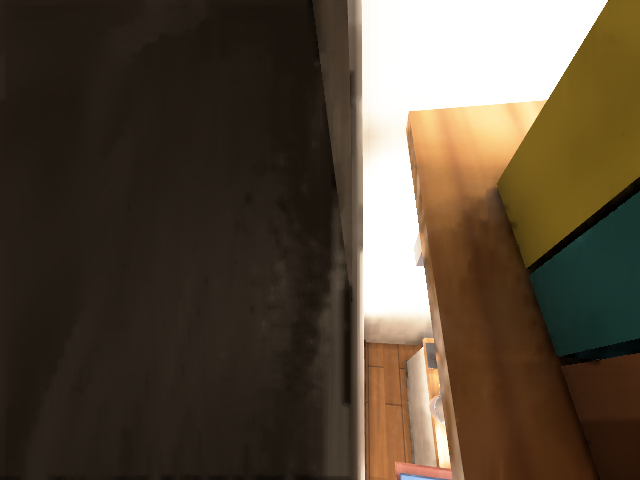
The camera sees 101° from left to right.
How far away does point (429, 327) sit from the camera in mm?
1333

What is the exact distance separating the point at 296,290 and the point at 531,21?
14.06 inches

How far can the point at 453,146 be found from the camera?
0.25 meters

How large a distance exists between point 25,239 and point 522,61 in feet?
1.41

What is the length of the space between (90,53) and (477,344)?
205 mm

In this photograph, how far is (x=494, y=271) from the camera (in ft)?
0.60

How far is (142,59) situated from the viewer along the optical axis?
61 millimetres

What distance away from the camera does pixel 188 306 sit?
7.7 centimetres

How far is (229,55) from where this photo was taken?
10.1cm

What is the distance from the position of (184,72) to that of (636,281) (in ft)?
0.60

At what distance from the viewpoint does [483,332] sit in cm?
16.4

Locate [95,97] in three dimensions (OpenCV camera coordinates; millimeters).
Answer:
(-43, -27, 50)

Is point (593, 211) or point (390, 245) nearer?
point (593, 211)

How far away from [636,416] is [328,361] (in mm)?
312

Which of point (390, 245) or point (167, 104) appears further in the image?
point (390, 245)

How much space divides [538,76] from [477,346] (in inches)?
13.38

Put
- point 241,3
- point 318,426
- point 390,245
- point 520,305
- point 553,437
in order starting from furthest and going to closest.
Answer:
point 390,245 → point 318,426 → point 520,305 → point 553,437 → point 241,3

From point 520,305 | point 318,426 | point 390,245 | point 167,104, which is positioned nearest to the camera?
point 167,104

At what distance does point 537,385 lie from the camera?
146 millimetres

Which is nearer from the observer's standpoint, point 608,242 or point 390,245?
point 608,242

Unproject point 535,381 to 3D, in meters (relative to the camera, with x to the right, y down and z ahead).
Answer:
(0.121, 0.080, 0.147)

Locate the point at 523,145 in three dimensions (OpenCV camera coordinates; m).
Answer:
(0.141, -0.065, 0.181)

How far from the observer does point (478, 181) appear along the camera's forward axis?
224 millimetres
